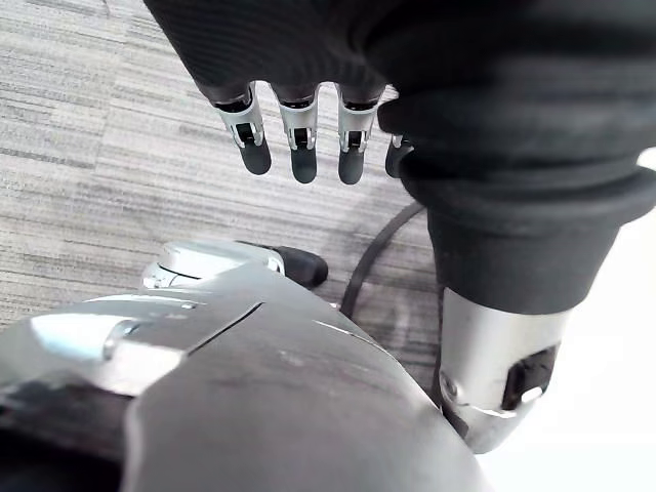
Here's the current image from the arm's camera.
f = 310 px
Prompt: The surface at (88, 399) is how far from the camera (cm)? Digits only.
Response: 6.7

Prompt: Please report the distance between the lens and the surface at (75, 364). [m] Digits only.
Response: 0.077

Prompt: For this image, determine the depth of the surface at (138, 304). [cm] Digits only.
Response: 11.3

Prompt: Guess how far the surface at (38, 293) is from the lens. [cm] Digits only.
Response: 50.4

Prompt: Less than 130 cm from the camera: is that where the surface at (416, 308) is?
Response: yes

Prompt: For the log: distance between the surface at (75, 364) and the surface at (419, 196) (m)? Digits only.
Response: 0.093

